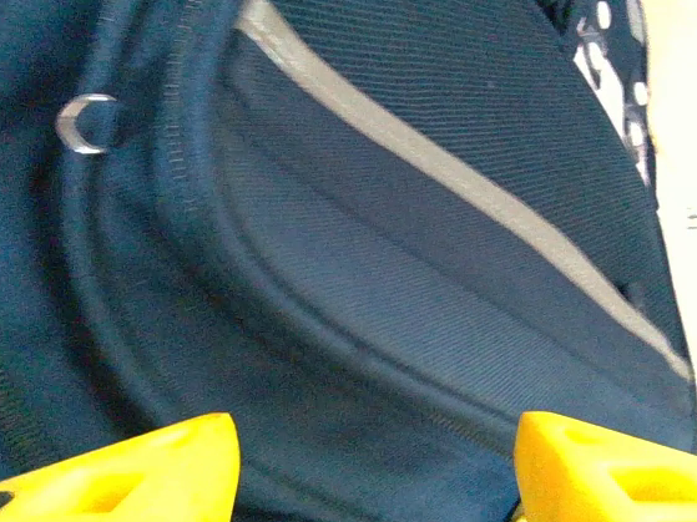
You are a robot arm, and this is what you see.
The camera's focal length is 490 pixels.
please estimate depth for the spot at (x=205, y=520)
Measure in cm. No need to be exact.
8 cm
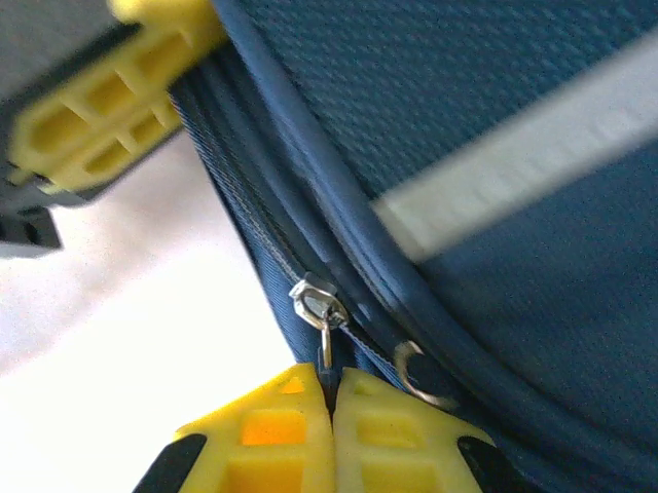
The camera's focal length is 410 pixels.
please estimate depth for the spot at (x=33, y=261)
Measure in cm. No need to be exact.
25 cm
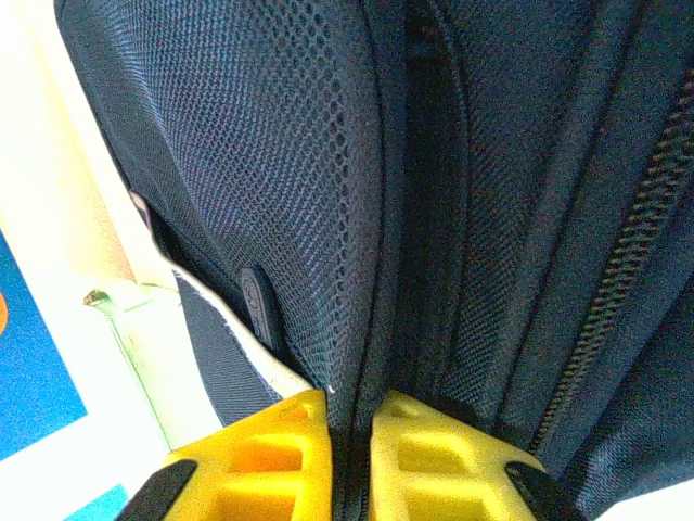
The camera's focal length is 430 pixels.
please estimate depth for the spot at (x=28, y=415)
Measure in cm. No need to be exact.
60 cm
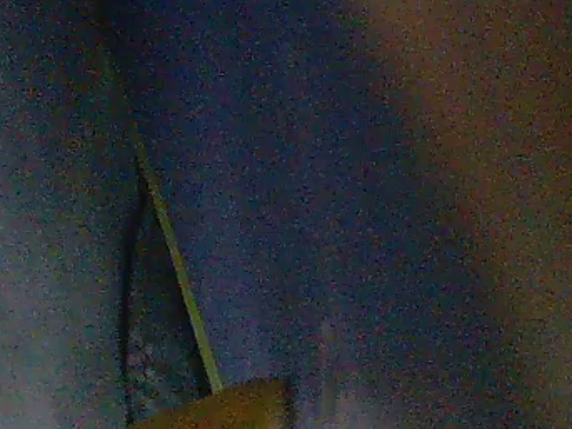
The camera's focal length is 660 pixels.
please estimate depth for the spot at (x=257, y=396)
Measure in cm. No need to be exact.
9 cm
